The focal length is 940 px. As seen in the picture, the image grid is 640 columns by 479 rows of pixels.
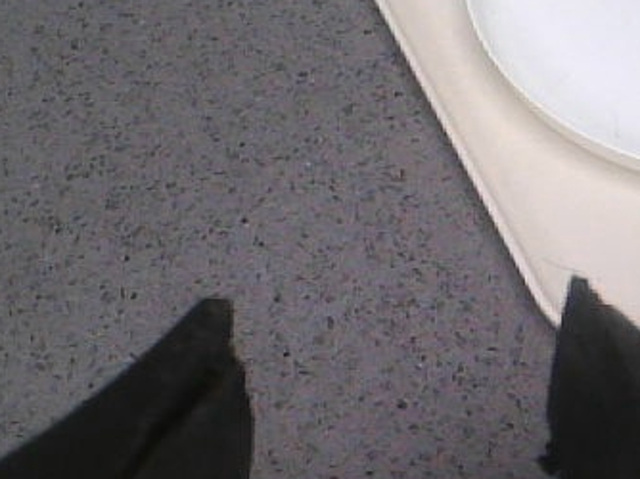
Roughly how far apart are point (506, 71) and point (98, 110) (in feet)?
0.504

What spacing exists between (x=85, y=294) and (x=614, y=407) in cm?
24.8

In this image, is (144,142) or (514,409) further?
(144,142)

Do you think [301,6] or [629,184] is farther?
[301,6]

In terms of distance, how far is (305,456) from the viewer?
0.285 metres

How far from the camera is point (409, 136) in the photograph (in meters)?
0.335

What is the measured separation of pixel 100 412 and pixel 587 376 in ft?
0.178

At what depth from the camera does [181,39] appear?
374mm

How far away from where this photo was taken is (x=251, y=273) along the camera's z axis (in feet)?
1.041

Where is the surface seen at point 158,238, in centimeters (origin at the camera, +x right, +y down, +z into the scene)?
(-5.5, -0.1, 32.9)

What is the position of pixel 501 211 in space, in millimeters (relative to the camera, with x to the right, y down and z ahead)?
(60, -9, 309)

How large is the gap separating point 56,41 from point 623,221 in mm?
232

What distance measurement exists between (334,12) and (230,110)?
6.0cm

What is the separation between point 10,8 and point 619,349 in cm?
35.1

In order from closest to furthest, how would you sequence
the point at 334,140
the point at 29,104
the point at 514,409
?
the point at 514,409
the point at 334,140
the point at 29,104

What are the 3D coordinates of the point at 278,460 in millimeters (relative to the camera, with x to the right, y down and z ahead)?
(-12, 64, 286)

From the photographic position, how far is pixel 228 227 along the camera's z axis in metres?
0.327

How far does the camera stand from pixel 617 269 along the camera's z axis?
0.298 meters

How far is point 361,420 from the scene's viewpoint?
28.8 cm

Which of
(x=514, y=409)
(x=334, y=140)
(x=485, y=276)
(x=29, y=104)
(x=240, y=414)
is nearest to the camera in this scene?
(x=240, y=414)

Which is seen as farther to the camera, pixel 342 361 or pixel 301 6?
pixel 301 6

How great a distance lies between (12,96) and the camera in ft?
1.215

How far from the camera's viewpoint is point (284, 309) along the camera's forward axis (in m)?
0.309
